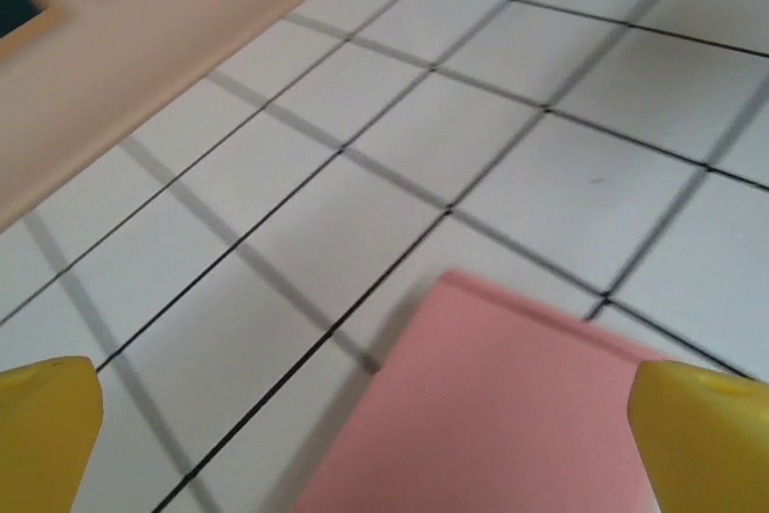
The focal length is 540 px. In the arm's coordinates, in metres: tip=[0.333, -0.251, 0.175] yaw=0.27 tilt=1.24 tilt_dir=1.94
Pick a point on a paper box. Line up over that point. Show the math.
Paper box: at (508, 405)
Going straight down, the gripper lands: below the image
Gap right in the image ≈ 0.021 m
Gap up in the image ≈ 0.044 m
Image right, in the arm's axes = (cos(yaw), sin(yaw)) = (cos(0.27), sin(0.27)) = (0.964, 0.267)
Image up, in the arm's axes = (-sin(yaw), cos(yaw)) = (-0.267, 0.964)
Move = gap right × image right + gap up × image up = 0.021 × (0.964, 0.267) + 0.044 × (-0.267, 0.964) = (0.008, 0.048) m
Goal = tip + move = (0.333, -0.251) + (0.008, 0.048) = (0.341, -0.203) m
Distance to move = √(0.008² + 0.048²) = 0.049 m
Lined up before the move (within 0.02 m)? 0.049 ≥ 0.02, so no
